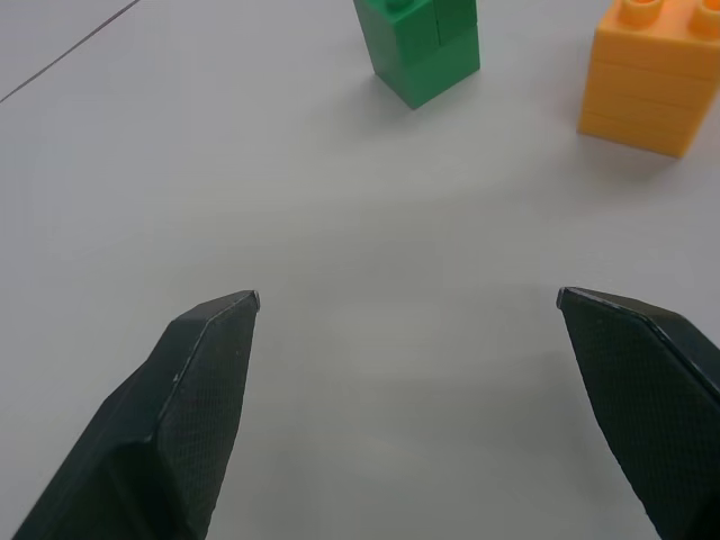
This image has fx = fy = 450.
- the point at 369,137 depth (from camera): 0.159 meters
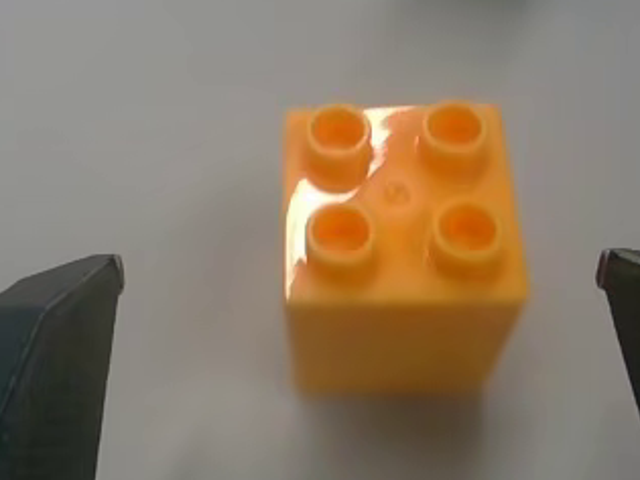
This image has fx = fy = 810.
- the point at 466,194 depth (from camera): 0.108 meters
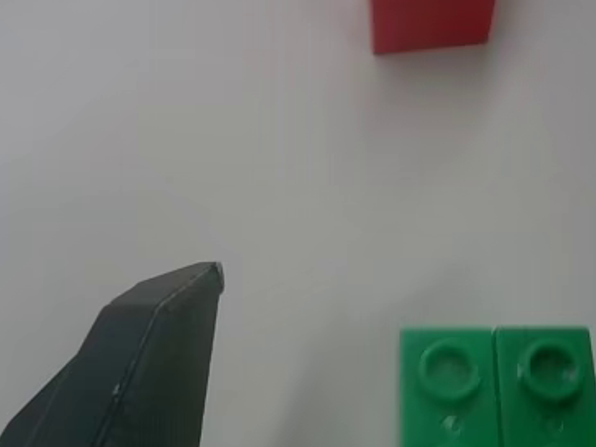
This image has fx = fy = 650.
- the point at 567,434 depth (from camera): 0.100 meters
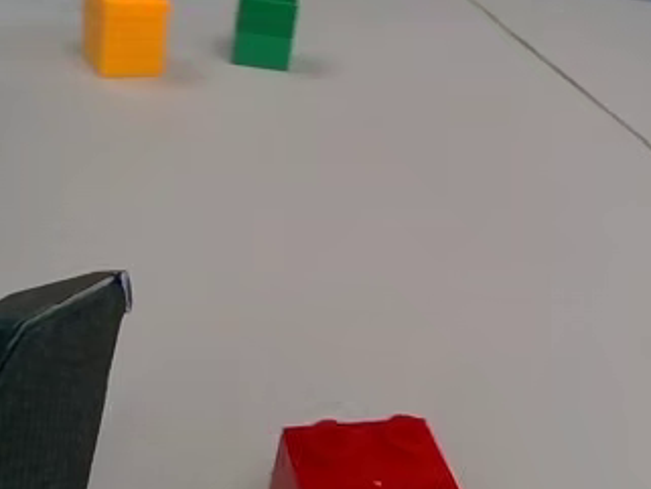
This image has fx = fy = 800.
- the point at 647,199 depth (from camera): 0.366 meters
